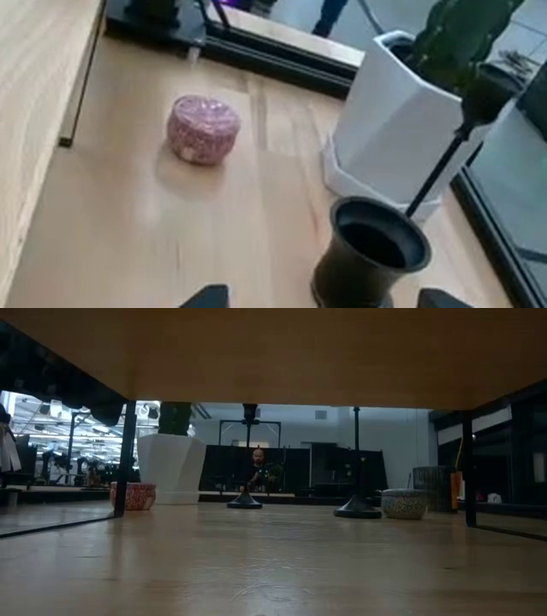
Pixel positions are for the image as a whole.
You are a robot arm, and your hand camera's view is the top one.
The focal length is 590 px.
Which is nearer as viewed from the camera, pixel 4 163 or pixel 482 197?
pixel 4 163

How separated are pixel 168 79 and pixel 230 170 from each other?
6.03 inches

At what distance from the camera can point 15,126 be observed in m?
0.24

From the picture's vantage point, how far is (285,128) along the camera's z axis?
0.64 metres

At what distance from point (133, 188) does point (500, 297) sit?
34.3 cm

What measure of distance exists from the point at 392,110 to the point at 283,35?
1.189 ft

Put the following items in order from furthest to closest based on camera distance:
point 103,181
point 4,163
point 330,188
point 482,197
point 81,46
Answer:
point 482,197, point 330,188, point 103,181, point 81,46, point 4,163

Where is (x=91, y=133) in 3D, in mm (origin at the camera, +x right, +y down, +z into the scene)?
(-154, -16, 508)

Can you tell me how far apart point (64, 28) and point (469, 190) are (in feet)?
1.56

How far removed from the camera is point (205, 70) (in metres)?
0.69

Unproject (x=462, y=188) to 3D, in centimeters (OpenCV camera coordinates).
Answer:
(21.2, 4.0, 66.0)

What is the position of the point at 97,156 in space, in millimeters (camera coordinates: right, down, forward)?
(-144, 2, 486)

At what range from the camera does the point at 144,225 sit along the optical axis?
440 millimetres

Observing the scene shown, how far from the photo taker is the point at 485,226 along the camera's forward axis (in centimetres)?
60.5

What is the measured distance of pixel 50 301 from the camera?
0.35 metres

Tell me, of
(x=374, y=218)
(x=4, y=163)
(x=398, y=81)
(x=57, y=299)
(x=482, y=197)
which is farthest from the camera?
(x=482, y=197)

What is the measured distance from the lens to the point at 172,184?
49.1cm

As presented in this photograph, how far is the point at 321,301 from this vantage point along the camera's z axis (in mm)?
181

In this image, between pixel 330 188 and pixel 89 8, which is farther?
pixel 330 188

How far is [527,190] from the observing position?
2852 mm

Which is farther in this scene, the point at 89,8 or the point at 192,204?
the point at 192,204

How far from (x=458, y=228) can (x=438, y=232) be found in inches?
1.36

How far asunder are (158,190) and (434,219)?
11.51 inches
